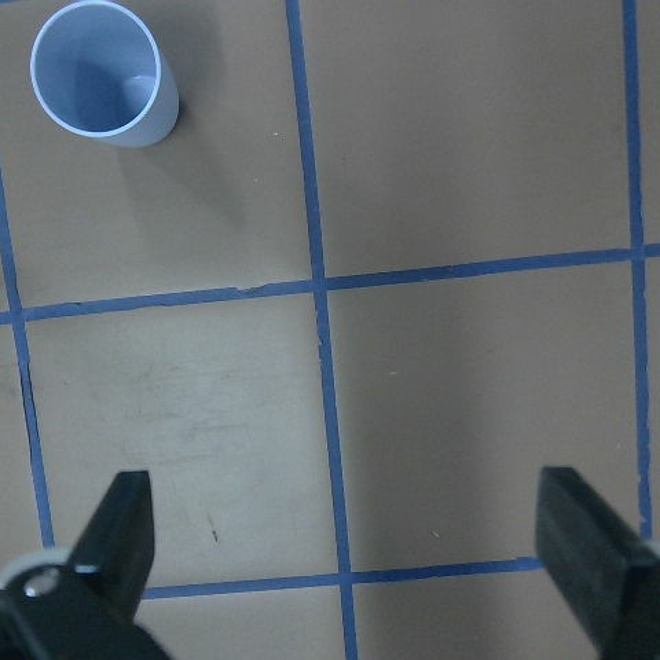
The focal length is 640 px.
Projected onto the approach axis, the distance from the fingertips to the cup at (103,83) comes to 33.8 centimeters.
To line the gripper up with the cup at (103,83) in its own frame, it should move 15.9 centimeters left and 14.8 centimeters up.
